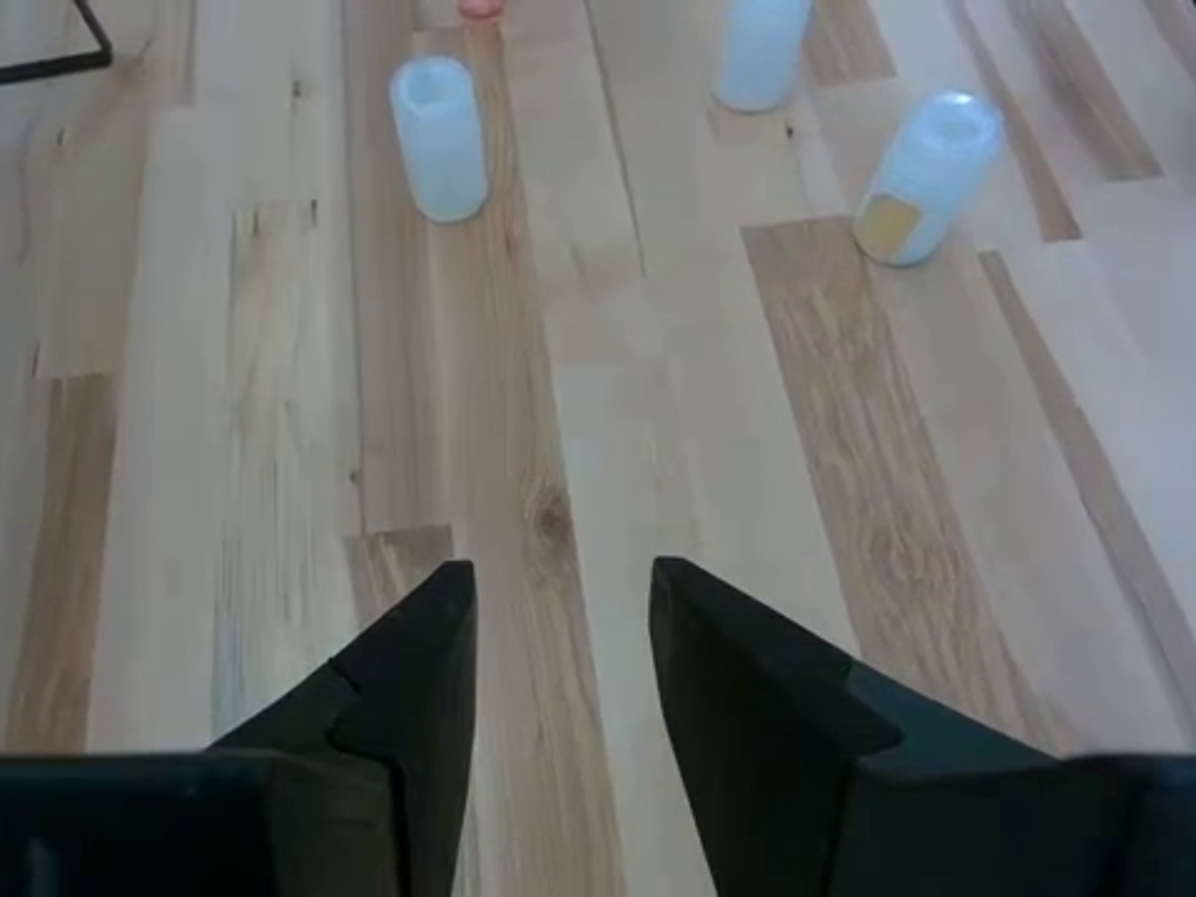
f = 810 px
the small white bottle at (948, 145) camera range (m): 0.275
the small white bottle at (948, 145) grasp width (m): 0.032
